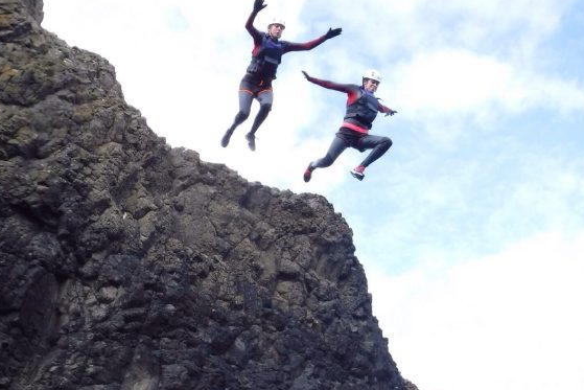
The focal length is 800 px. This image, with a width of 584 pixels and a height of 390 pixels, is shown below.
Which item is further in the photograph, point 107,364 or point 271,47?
point 271,47

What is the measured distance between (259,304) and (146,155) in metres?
4.07

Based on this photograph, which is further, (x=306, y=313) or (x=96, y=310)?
(x=306, y=313)

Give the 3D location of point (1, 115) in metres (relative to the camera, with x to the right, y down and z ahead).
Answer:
(-5.50, -1.50, 14.91)

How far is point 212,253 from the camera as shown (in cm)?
1735

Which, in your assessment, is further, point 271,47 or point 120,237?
point 271,47

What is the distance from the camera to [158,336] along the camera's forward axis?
1520 centimetres

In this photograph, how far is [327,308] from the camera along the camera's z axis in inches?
735

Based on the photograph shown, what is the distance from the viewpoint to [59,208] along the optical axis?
47.9 feet

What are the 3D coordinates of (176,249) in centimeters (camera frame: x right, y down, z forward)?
(-238, 111, 1629)

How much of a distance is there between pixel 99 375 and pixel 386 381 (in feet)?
25.9

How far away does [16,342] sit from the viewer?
44.4 ft

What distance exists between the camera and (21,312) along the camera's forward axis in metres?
13.7

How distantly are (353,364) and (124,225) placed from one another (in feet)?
21.2

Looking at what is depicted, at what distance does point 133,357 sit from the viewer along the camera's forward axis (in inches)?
579

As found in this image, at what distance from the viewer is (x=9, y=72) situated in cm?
1554

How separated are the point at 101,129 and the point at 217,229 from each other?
3544mm

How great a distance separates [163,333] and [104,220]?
244 cm

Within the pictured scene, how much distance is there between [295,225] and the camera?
63.6 ft

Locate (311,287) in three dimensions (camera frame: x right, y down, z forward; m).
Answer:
(0.46, 2.16, 18.79)

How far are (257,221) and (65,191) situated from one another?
5377mm
